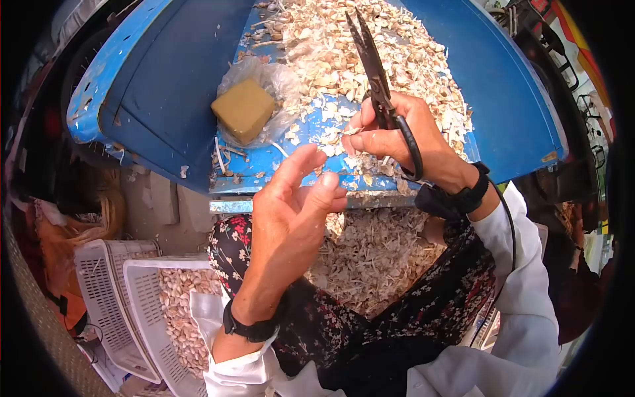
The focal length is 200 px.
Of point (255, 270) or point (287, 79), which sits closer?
point (255, 270)

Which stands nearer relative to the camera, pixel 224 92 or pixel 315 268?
pixel 224 92

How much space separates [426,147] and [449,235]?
0.406m

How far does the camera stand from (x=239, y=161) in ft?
1.063

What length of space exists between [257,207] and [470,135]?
522 millimetres

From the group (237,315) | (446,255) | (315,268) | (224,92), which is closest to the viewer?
(237,315)

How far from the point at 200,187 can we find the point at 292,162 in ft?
0.579

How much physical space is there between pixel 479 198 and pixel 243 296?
268 mm

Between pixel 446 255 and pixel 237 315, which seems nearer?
pixel 237 315

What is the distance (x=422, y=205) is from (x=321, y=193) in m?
0.148

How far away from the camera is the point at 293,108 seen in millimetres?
343

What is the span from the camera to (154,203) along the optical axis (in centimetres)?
60.5

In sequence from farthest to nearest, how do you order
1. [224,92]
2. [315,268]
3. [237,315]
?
[315,268] → [224,92] → [237,315]

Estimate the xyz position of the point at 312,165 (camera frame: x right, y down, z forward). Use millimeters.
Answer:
(0, -26, 219)

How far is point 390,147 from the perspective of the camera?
17.5 centimetres

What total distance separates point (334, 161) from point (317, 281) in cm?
41.9

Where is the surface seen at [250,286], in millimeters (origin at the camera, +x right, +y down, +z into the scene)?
(-54, 87, 160)

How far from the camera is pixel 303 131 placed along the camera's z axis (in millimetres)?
346

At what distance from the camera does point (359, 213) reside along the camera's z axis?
545 millimetres

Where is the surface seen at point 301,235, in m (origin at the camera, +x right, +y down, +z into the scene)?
(-0.008, 0.037, 0.159)

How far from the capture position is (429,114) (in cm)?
16.9

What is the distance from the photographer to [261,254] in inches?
6.33

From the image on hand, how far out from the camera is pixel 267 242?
0.159 metres
